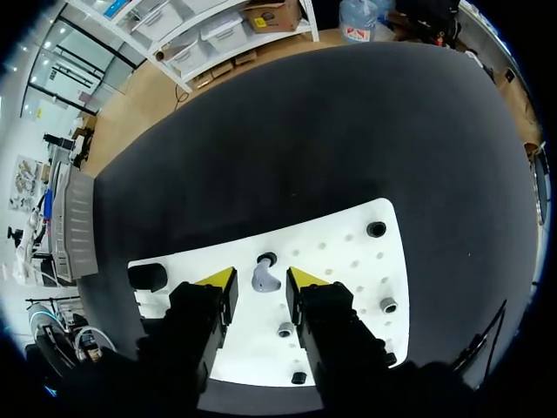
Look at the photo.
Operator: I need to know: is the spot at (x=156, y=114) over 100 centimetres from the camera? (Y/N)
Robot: Y.
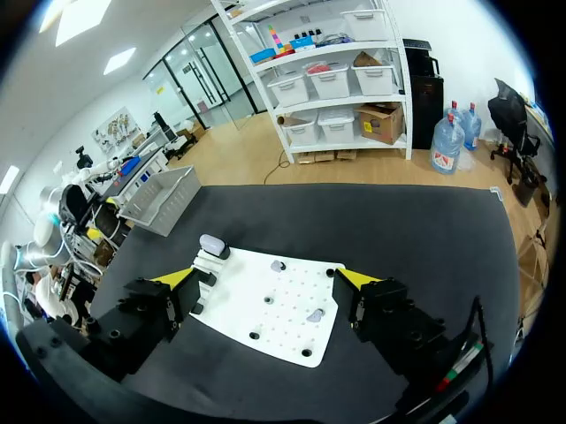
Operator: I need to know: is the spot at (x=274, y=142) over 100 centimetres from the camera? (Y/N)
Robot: Y.
